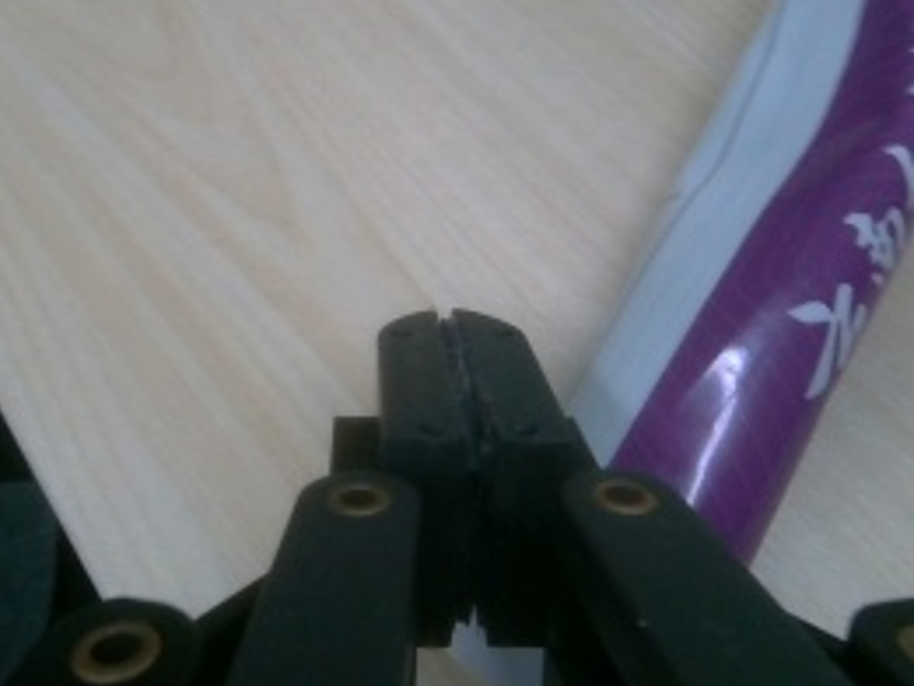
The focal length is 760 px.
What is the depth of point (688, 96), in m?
0.143
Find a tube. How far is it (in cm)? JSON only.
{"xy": [842, 253], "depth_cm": 11.4}
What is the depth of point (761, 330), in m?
0.102
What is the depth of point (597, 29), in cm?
15.1
